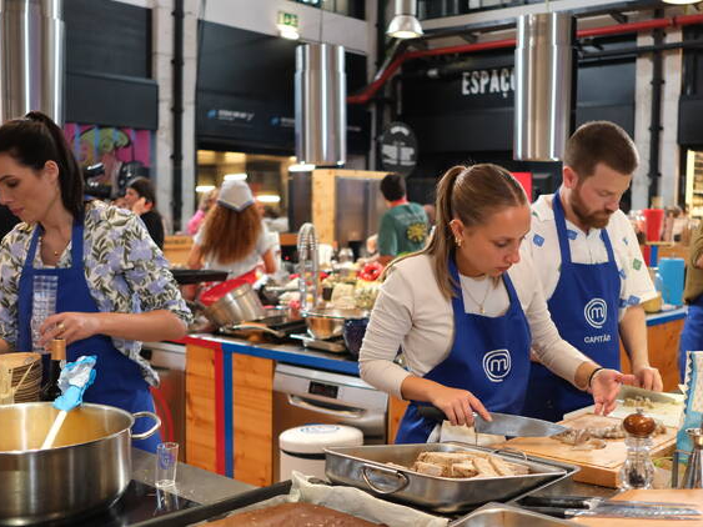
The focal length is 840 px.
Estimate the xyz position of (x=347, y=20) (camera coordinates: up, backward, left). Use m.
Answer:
(4.14, -14.32, 0.06)

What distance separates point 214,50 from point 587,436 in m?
11.3

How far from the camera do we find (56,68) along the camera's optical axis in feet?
16.4

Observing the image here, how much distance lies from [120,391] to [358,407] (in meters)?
1.34

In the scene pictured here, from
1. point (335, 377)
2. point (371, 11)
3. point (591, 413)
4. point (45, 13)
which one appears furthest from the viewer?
point (371, 11)

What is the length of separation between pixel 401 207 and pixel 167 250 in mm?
3665

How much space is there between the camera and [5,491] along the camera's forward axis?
134 cm

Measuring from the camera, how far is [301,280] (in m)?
4.33

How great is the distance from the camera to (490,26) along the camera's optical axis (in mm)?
13142

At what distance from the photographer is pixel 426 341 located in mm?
2149

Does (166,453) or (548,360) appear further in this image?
(548,360)

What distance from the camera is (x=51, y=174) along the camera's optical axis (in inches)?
90.6

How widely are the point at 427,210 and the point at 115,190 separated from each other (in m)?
4.08

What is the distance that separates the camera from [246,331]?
159 inches

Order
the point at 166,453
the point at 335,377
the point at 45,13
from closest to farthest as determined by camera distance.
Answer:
the point at 166,453 → the point at 335,377 → the point at 45,13

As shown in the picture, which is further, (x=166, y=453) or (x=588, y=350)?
(x=588, y=350)

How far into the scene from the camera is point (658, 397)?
86.5 inches

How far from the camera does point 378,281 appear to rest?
4.28 m

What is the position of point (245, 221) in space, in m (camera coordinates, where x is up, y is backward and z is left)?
(0.27, -5.36, 0.67)

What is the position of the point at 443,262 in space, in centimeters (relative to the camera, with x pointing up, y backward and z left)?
(0, -215, -24)

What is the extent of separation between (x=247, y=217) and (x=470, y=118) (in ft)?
31.4

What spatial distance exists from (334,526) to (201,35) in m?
11.4

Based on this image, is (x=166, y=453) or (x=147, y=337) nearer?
(x=166, y=453)
